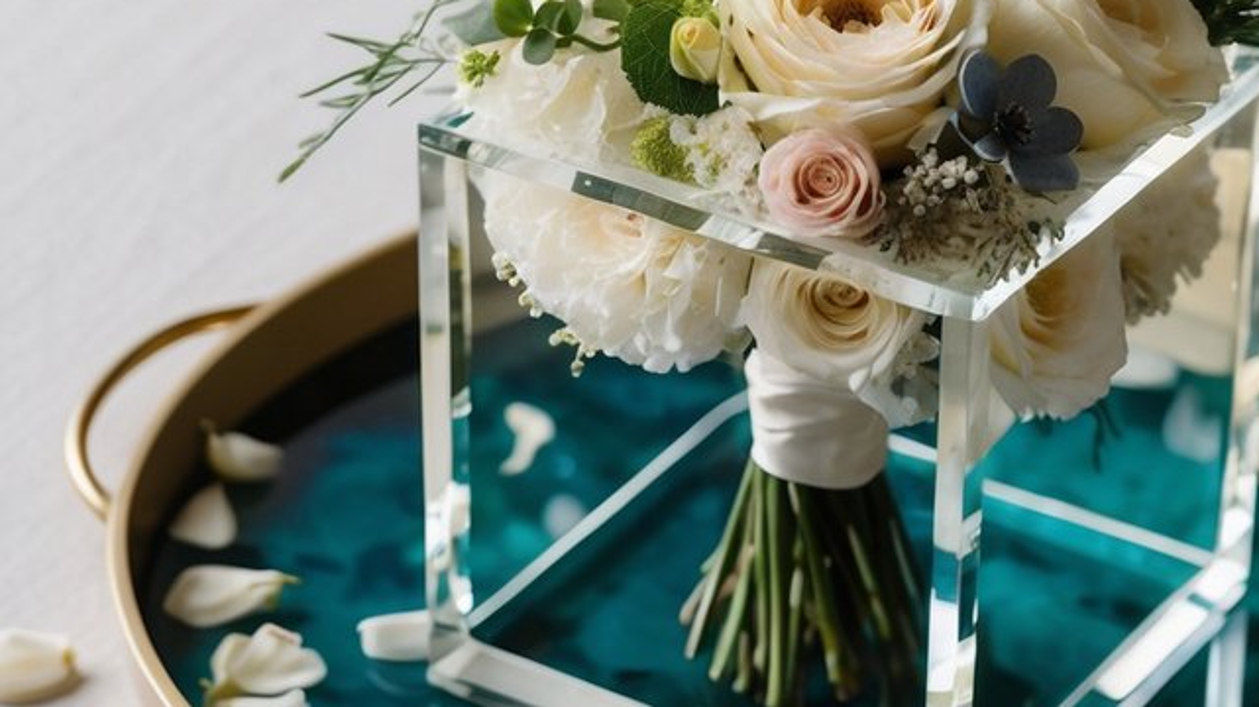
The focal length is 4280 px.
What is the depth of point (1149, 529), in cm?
126.5
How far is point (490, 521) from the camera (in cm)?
124.1
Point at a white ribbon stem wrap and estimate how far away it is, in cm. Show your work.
Pixel: (812, 429)
Endpoints: (749, 381), (878, 474)
Apparent span = sqrt((878 - 749)^2 + (474 - 381)^2) = 159 px
Physical span: about 4.3 cm
Distance from the camera = focal length * physical span / apparent span = 4280 * 4.3 / 159 = 115.7 cm
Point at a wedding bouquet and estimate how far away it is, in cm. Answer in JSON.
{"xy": [873, 93], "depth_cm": 105.2}
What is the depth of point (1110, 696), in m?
1.20
